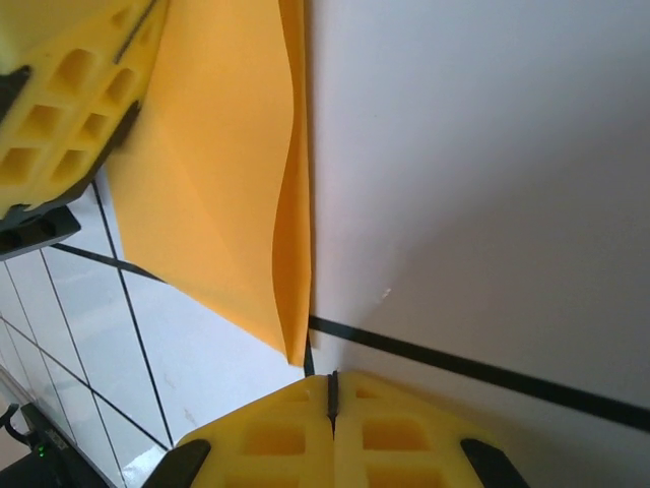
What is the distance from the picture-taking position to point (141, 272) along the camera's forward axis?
0.486ft

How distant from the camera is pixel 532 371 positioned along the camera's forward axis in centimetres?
6.6

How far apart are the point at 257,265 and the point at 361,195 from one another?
0.123 feet

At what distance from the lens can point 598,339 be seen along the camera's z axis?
0.06 meters

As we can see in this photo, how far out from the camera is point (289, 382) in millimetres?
111

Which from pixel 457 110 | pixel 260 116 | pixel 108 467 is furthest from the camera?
pixel 108 467

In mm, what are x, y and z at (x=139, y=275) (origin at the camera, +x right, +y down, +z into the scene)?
(-69, 10, 150)

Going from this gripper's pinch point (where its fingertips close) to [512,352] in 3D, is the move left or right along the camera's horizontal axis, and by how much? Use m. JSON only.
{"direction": "right", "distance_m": 0.030}

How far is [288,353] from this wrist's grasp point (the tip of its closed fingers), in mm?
16

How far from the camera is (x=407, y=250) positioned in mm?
74

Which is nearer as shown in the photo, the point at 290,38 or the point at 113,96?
the point at 290,38

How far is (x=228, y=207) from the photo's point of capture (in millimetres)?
101

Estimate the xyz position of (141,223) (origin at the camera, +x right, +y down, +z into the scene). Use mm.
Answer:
(-61, -8, 134)

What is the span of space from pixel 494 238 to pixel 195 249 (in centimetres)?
8.5

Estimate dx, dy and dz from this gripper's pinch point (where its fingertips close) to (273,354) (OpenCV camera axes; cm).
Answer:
(-1.6, -0.5, 1.8)

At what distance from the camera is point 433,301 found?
0.07 m

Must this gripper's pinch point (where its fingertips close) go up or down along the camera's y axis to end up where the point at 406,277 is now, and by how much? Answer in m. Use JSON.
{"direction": "up", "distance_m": 0.029}

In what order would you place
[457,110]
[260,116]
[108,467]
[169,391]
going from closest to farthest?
[457,110] → [260,116] → [169,391] → [108,467]

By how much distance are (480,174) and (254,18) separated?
0.05 metres

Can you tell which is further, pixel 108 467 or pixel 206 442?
pixel 108 467

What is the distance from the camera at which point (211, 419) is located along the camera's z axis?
5.97 inches

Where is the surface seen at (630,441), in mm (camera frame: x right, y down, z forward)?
(46, 29, 60)

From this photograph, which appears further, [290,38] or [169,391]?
[169,391]

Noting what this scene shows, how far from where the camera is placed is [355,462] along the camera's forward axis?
58mm

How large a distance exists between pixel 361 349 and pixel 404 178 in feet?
0.13

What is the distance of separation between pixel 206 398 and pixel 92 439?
0.22 metres
